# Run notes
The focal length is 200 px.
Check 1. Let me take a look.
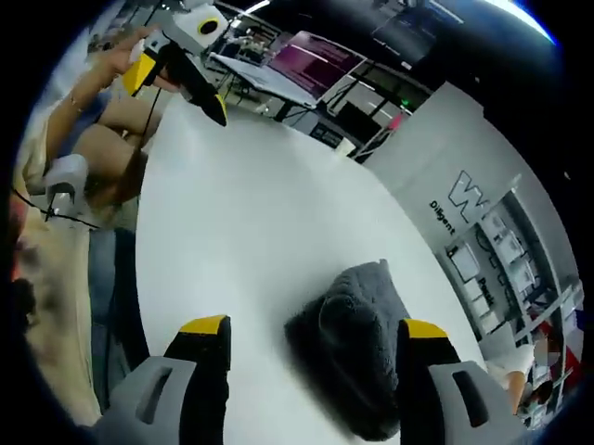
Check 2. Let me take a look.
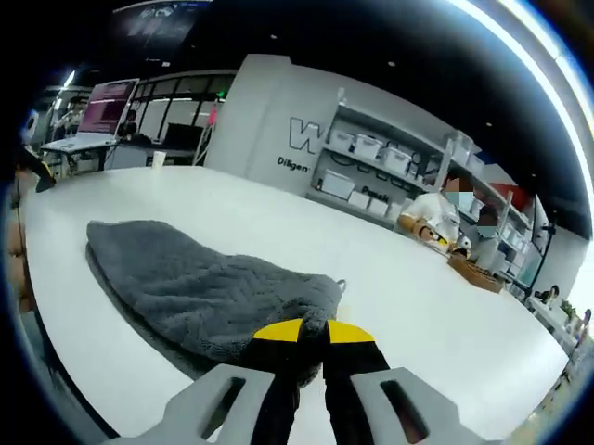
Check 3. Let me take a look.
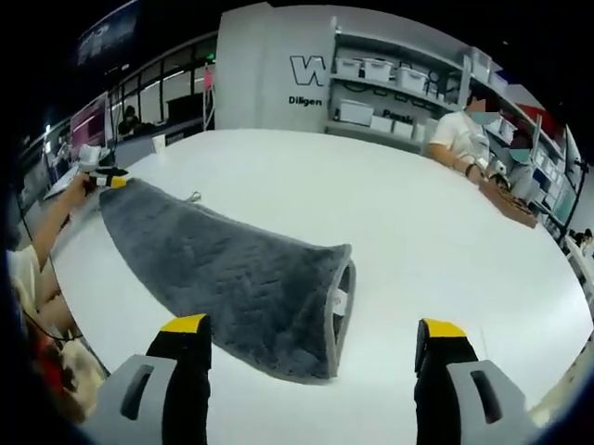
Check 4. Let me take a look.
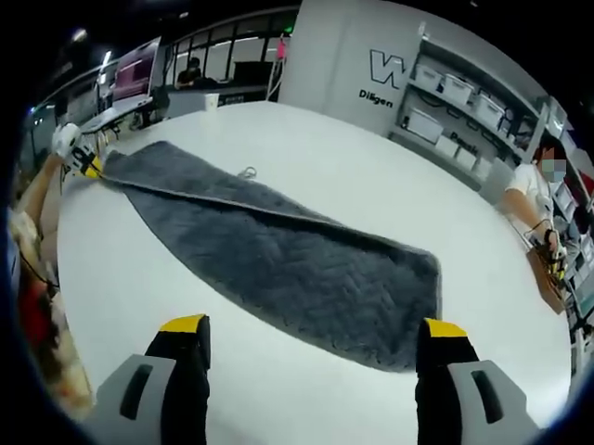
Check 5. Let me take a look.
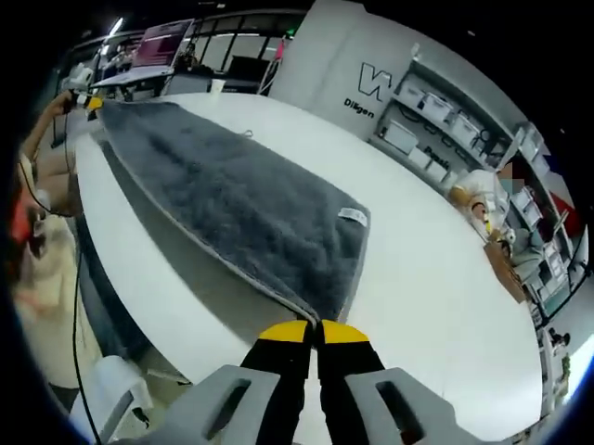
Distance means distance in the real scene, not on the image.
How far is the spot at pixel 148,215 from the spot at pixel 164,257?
0.067 m

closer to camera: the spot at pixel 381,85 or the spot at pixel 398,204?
the spot at pixel 398,204

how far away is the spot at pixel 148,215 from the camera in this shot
0.174 m

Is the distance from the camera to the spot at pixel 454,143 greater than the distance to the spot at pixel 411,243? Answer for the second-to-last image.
yes

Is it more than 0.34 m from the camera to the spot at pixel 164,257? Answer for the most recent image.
no

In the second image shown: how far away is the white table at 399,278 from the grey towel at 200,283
0.455 m

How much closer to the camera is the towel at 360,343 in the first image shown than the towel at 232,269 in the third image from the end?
0.101 m

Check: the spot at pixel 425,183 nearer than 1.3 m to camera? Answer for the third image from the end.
yes

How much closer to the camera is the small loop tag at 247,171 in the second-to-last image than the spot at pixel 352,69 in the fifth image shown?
1.610 m

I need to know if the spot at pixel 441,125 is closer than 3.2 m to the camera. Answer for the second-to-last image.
yes

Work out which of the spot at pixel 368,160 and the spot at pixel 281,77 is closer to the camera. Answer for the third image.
the spot at pixel 368,160

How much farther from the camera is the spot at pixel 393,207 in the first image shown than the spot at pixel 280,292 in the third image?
0.714 m

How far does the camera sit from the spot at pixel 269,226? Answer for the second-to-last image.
0.260 m

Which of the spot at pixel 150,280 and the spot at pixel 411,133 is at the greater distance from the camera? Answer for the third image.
the spot at pixel 411,133

